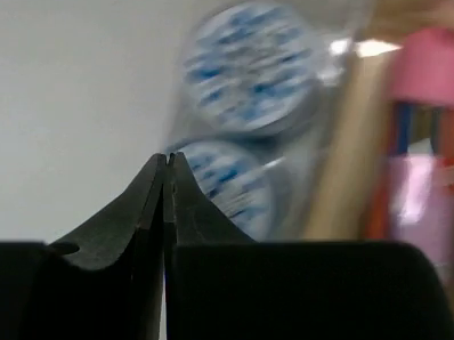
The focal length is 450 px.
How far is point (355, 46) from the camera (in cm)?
25.9
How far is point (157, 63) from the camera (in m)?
0.298
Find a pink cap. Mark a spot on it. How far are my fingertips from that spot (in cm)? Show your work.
Where the fingertips would meet: pixel (168, 163), depth ≈ 14.9 cm
Pink cap: pixel (437, 70), depth ≈ 20.8 cm
Forward = object depth - fingertip depth = 20.8 - 14.9 = 5.9 cm
Right of the fingertips ≈ 12.2 cm
Down from the fingertips ≈ -3.5 cm
Total distance = √(forward² + right² + down²) = √(5.9² + 12.2² + (-3.5)²) = 14.0 cm
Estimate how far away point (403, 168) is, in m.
0.209
